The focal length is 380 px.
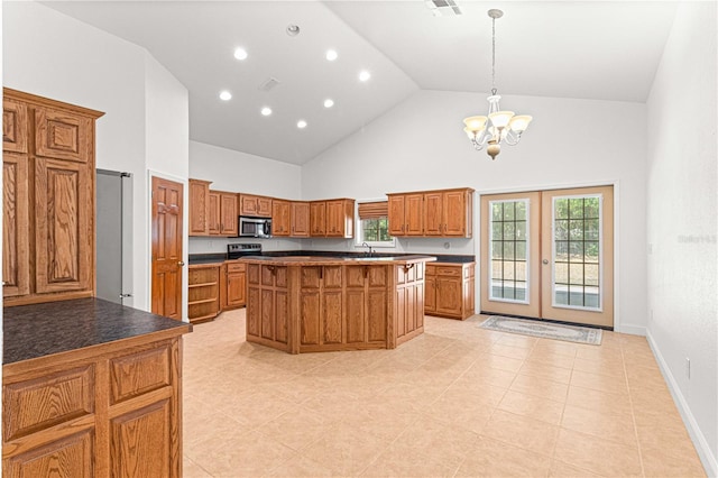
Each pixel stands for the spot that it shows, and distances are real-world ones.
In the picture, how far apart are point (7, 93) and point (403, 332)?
406 centimetres

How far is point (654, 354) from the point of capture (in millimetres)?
4156

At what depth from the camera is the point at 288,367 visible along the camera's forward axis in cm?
379

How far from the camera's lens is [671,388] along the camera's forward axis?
3201 mm

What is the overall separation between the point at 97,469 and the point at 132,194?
3.49 m

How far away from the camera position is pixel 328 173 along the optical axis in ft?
27.4

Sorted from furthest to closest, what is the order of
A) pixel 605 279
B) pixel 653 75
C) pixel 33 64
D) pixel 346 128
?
pixel 346 128 > pixel 605 279 > pixel 653 75 > pixel 33 64

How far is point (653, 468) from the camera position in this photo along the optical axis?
2.25 meters

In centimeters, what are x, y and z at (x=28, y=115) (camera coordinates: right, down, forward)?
(-194, -73, 223)

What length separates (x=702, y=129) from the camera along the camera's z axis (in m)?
2.39

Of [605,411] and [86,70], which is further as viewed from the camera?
[86,70]

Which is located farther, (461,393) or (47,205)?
(461,393)

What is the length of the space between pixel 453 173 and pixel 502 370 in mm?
3722

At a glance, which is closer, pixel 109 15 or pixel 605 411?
pixel 605 411

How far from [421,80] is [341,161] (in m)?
2.50

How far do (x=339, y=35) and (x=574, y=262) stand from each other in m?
4.59

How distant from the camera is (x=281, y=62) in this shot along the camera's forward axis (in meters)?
5.27

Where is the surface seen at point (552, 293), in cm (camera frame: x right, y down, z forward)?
(293, 82, 575)

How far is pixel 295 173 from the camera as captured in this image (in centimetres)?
874

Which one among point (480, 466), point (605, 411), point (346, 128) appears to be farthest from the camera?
point (346, 128)

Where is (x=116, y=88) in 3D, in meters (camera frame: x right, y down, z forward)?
(-2.65, -1.65, 4.15)

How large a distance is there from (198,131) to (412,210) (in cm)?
393

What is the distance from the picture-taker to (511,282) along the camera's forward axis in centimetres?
616
